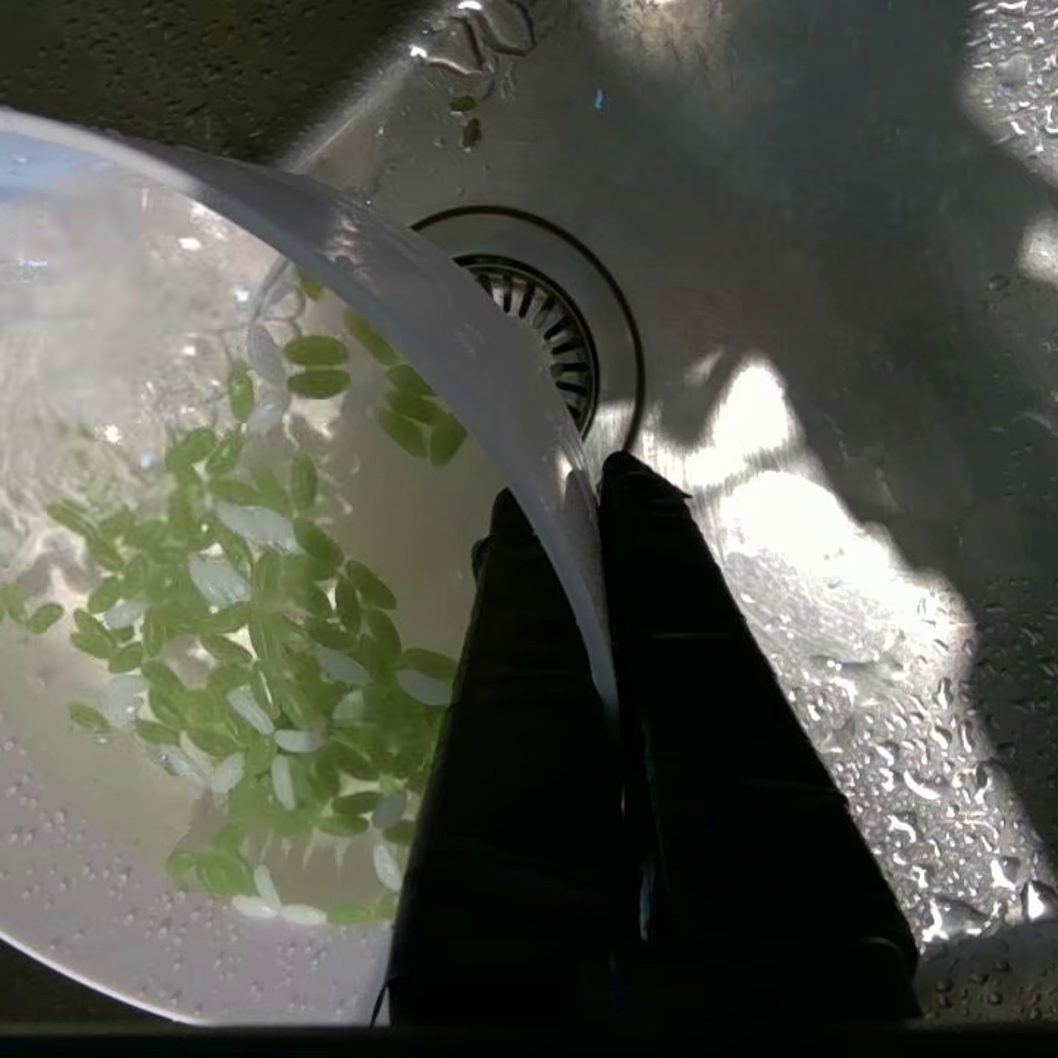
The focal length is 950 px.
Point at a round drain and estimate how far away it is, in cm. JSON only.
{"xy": [520, 254], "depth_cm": 30.4}
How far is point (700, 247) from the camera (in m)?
0.281
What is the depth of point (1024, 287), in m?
0.254
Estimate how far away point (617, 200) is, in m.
0.284
